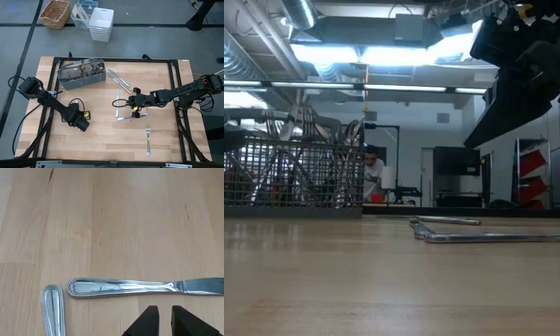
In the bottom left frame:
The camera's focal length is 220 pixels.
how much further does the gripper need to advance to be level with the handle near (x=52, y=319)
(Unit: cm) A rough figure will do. 7 centimeters
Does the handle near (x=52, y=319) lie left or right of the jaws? left
